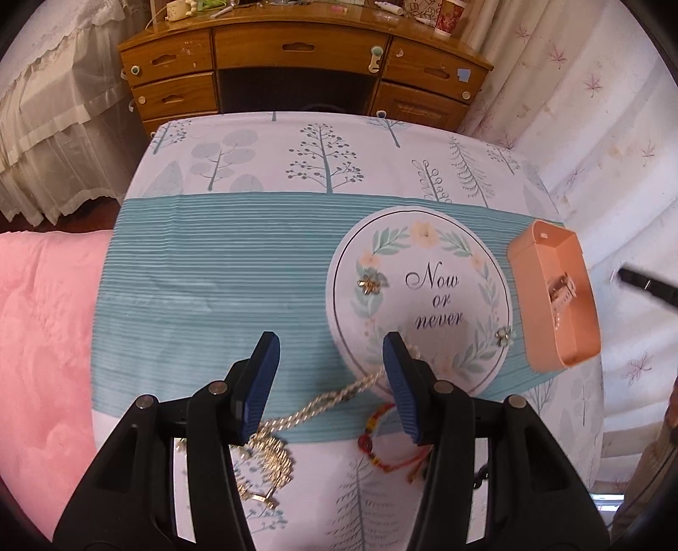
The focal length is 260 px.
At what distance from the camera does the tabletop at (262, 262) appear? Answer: approximately 224 millimetres
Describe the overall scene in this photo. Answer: A camera looks down past two dark gripper fingers at a table covered with a tree-patterned cloth and a teal striped band. Jewelry, a round mat with floral decoration and an open orange-pink box are on it. Around the table are a wooden desk, pale curtains and pink fabric.
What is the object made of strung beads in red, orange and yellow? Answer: A beaded bracelet
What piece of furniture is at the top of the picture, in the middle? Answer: A wooden desk with drawers
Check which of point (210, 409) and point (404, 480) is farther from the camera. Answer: point (404, 480)
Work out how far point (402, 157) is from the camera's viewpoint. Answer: approximately 310 millimetres
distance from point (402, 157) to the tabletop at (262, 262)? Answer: approximately 223 millimetres
